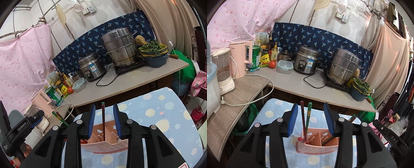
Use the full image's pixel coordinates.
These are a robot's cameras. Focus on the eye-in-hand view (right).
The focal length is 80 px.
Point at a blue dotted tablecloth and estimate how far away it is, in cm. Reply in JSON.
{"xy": [274, 113], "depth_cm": 37.2}
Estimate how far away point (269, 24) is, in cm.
67.6
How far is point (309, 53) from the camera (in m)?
0.701
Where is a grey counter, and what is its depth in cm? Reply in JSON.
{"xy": [297, 84], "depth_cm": 61.8}
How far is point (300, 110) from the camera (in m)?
0.449
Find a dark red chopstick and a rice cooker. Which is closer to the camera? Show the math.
Dark red chopstick: pixel (303, 116), depth ≈ 19.7 cm
Rice cooker: pixel (306, 60), depth ≈ 71.3 cm
Comparison: 19.7 < 71.3
Answer: dark red chopstick
